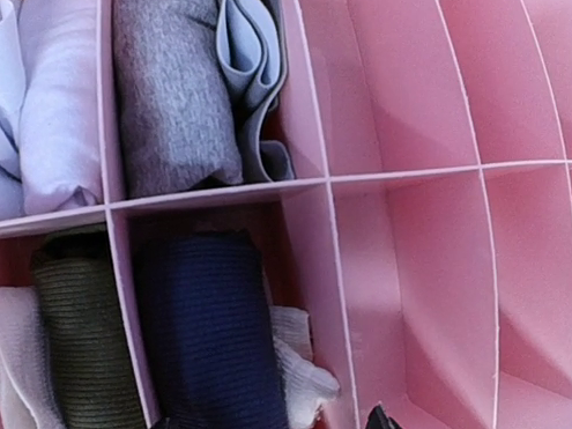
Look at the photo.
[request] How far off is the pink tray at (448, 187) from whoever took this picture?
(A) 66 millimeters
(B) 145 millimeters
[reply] (B)
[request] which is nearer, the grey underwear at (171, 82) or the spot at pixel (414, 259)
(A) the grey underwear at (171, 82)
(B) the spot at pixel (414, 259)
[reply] (A)
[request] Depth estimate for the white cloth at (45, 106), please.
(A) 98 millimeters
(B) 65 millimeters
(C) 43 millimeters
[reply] (A)
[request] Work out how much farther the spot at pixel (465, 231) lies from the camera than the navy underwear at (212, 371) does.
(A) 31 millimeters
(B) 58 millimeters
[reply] (A)
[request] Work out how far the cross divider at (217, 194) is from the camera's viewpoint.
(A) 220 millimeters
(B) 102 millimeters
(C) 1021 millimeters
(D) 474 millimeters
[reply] (B)
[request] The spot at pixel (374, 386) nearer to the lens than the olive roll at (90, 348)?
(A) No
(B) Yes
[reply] (A)
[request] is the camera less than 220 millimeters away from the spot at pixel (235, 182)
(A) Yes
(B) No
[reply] (A)
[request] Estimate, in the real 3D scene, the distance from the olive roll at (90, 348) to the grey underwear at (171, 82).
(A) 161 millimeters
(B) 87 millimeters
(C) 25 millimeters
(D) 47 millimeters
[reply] (B)
